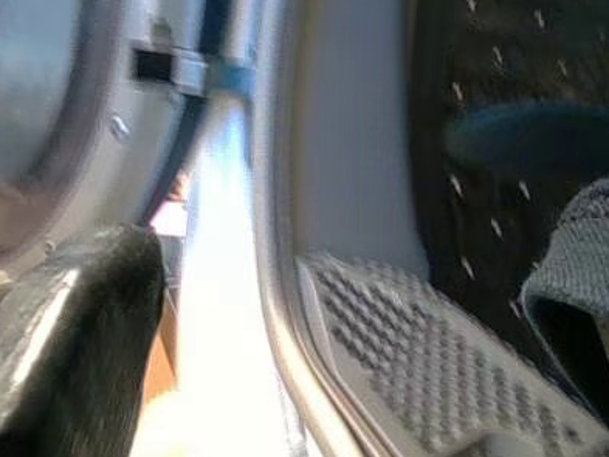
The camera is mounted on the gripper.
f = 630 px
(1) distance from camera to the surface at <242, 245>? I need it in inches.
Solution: 12.3
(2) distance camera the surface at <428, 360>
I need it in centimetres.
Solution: 24.6
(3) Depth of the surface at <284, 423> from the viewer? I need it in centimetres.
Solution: 27.2
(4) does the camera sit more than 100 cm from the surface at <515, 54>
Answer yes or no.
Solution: No
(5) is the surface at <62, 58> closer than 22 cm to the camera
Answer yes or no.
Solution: No
